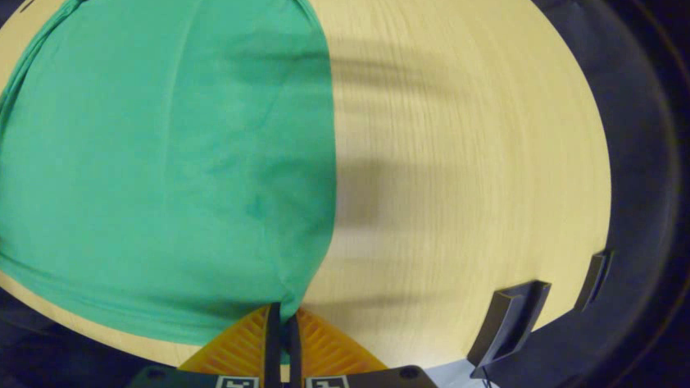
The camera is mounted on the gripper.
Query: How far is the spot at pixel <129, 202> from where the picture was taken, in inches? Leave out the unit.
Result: 4.4
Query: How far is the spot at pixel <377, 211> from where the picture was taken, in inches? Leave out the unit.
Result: 5.5
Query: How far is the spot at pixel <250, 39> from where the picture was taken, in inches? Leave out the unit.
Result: 5.0
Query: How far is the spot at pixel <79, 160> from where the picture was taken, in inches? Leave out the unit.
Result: 4.0
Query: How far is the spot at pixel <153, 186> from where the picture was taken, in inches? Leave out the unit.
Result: 4.5
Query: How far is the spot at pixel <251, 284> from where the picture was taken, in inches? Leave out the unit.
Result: 4.9
